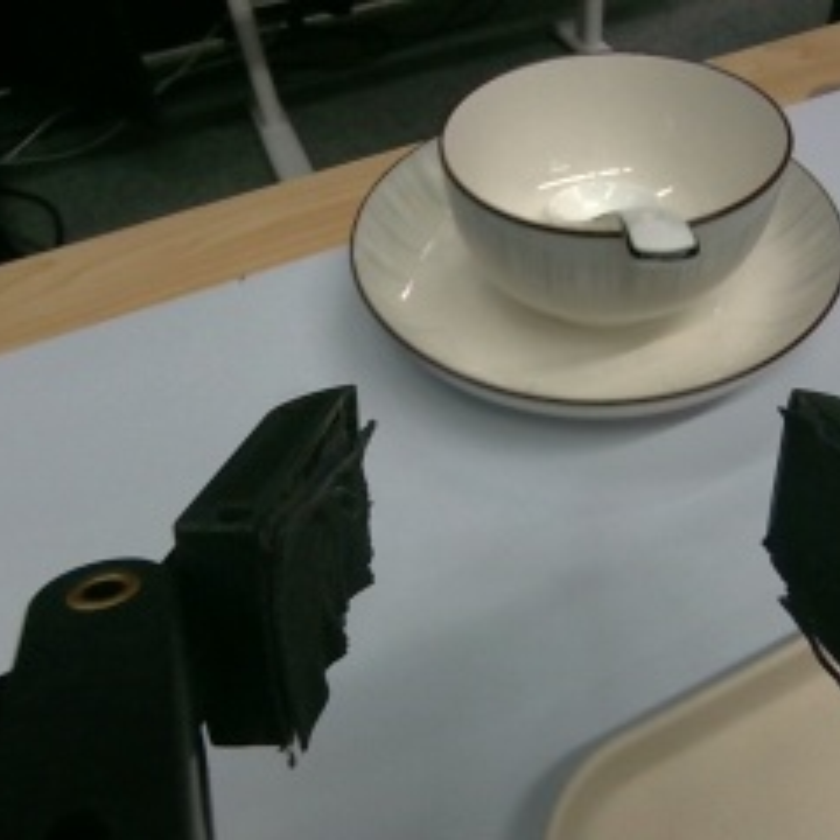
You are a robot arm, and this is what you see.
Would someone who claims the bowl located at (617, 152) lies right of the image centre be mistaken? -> no
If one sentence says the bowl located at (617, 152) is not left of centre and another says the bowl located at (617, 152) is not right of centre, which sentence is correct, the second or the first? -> the first
